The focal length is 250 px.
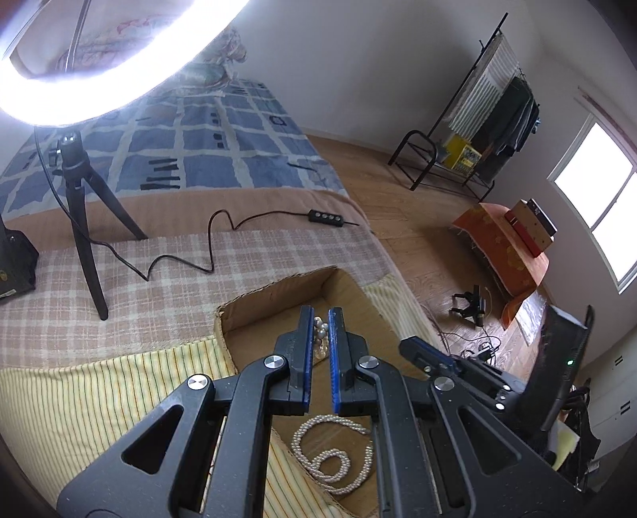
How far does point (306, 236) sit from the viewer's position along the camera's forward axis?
16.22 inches

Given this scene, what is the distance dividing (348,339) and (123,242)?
334 millimetres

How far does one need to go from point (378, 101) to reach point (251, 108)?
1167 millimetres

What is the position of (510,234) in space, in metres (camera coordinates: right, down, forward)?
(1.241, -0.112, 1.240)

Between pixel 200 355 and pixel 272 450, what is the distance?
0.13 meters

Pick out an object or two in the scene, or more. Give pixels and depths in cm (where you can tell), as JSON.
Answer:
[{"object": "box", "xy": [275, 293], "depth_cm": 26.5}, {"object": "pearl necklace", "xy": [321, 339]}]

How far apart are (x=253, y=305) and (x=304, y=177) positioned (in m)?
0.40

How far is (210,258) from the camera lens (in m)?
0.31

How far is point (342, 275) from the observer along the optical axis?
305 mm

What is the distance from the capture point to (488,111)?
1.40 meters

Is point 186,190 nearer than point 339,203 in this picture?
Yes

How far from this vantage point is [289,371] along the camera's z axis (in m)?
0.07

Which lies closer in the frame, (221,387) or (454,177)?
(221,387)

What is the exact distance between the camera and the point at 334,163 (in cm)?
143.0

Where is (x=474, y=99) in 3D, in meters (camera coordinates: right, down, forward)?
(1.124, -1.099, 1.255)

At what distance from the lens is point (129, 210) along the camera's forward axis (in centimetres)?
29.5

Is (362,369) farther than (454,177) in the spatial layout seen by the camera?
No

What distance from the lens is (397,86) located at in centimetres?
145.3
